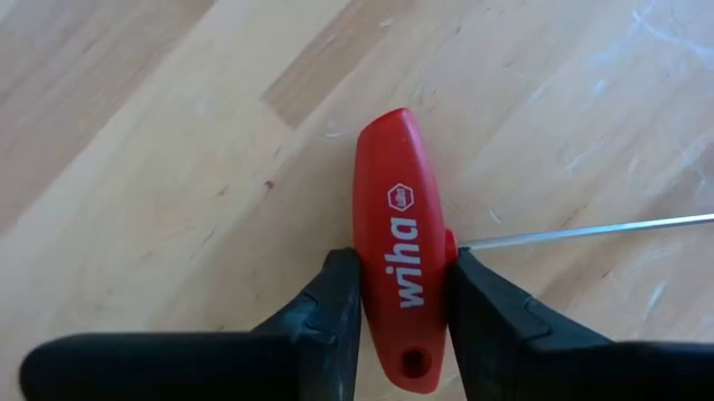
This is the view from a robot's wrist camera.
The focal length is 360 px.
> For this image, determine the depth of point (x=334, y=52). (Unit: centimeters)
10.2
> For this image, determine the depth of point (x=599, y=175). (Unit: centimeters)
10.1
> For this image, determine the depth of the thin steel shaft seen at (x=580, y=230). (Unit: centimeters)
10.2
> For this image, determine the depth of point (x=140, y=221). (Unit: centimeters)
10.7
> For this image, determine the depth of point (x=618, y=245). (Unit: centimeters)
10.2
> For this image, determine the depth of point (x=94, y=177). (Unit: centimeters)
10.6
